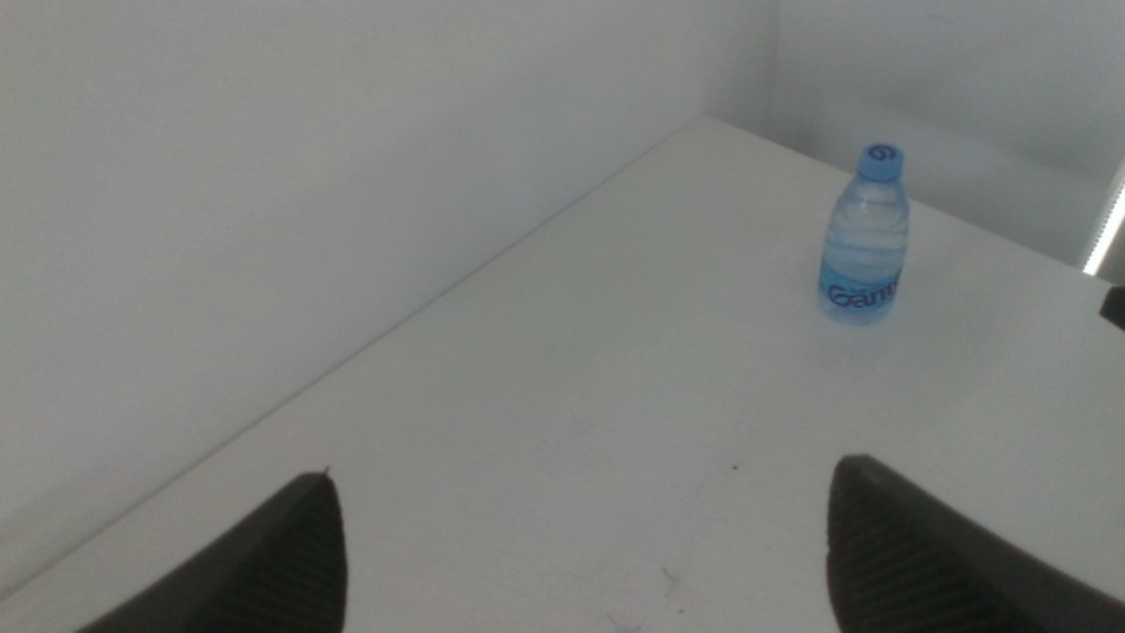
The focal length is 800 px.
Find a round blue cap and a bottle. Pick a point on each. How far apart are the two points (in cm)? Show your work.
Round blue cap: at (881, 159), depth ~ 58.4 cm
Bottle: at (865, 238), depth ~ 62.2 cm
Difference in the image plane ~ 5.4 cm
Depth difference = 62.2 - 58.4 = 3.8 cm
Straight-line distance = sqrt(difference in the image plane**2 + depth difference**2) = sqrt(5.4**2 + 3.8**2) = 6.6 cm
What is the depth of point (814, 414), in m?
0.646
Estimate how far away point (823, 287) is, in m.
0.692
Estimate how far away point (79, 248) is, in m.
0.536
